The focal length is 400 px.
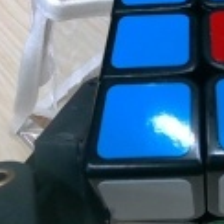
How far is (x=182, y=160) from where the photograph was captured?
2.58 inches

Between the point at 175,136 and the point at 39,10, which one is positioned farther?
the point at 39,10

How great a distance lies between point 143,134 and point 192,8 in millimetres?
33

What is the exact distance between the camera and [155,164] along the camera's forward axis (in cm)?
6.6

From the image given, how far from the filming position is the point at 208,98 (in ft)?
0.233

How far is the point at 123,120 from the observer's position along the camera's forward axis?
0.237ft

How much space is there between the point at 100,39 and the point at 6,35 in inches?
3.67

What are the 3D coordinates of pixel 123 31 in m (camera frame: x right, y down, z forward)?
(0.003, -0.017, 0.084)

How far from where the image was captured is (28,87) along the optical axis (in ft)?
0.755

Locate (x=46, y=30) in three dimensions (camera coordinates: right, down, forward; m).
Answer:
(-0.030, -0.039, 0.200)

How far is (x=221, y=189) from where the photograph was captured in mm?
69

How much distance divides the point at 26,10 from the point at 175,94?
1.304 feet

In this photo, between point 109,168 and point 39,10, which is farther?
point 39,10

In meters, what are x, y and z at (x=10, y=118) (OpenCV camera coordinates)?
(-0.086, 0.004, 0.383)

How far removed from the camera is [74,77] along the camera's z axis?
39.4 centimetres

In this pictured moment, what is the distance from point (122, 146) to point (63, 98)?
31.9 centimetres

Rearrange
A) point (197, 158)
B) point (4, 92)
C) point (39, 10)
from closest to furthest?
point (197, 158) < point (39, 10) < point (4, 92)

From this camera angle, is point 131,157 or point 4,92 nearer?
point 131,157

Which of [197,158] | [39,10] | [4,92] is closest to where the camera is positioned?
[197,158]

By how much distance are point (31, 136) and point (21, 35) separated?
11.6 cm

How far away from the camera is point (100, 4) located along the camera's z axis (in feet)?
0.617

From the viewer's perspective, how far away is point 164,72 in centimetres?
7.6

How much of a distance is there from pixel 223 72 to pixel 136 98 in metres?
0.017
